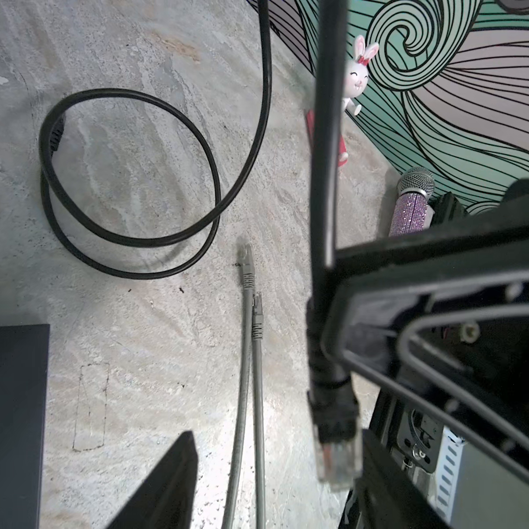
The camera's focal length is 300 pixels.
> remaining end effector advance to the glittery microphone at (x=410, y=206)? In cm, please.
approx. 33.0 centimeters
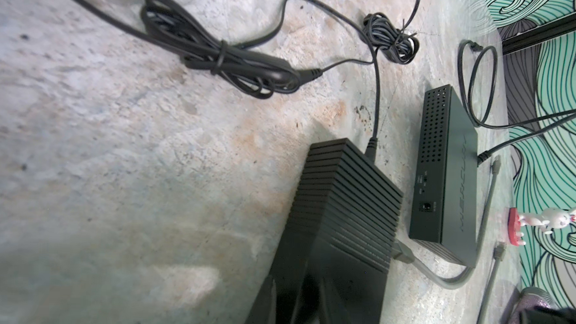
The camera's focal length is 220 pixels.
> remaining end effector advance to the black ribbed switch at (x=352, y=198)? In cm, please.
approx. 3.0 centimeters
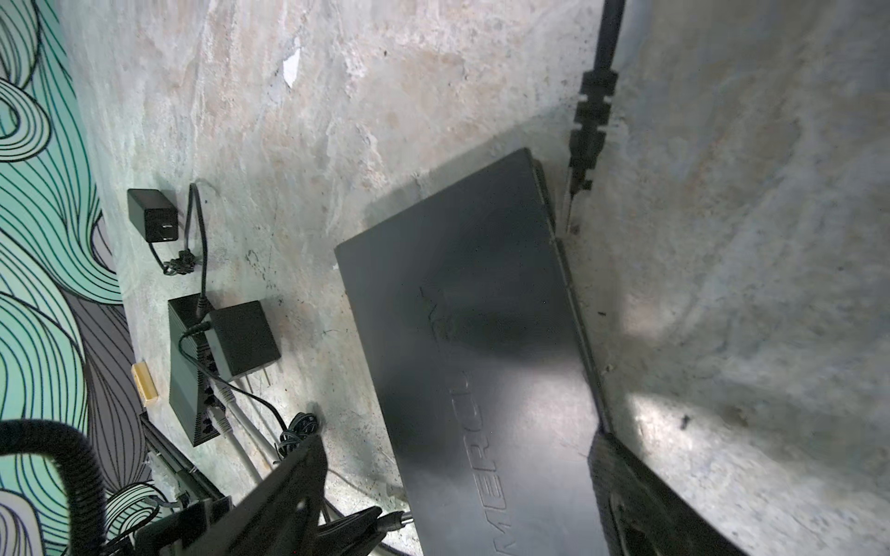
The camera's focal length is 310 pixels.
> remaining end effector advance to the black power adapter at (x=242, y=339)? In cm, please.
approx. 13.3 centimeters
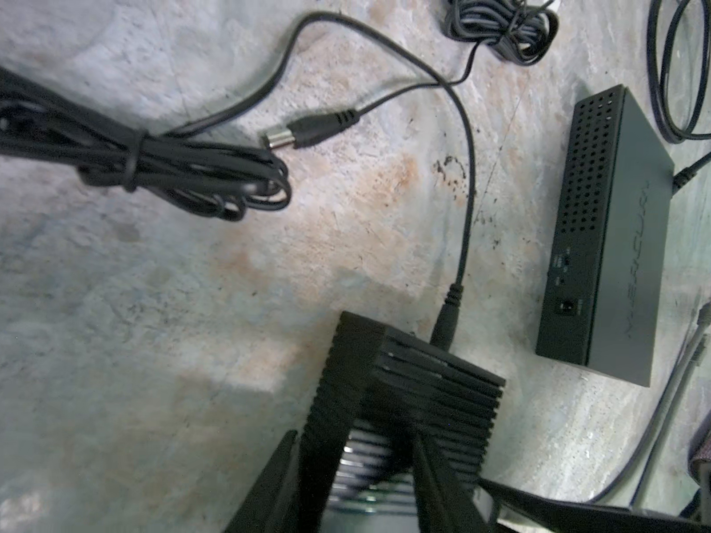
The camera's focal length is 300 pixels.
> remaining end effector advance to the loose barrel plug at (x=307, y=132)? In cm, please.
approx. 4.4 centimeters
